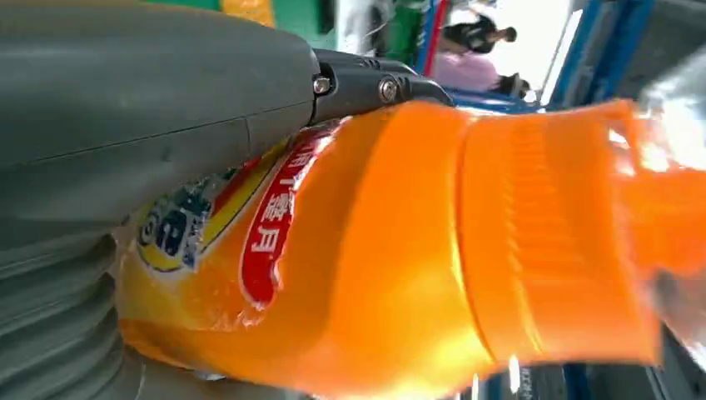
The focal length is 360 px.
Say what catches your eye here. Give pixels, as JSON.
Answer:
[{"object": "bottle", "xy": [400, 251]}]

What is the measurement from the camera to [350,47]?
961mm

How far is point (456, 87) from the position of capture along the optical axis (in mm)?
2716
